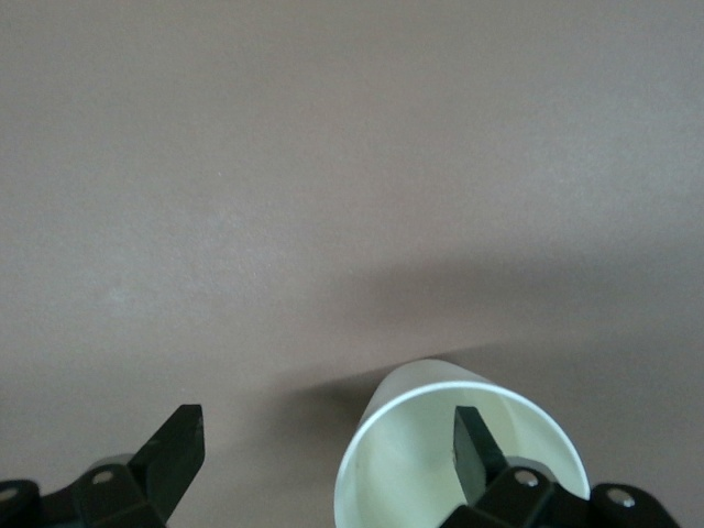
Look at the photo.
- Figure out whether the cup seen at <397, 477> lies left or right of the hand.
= right
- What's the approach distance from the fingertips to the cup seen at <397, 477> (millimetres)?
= 33
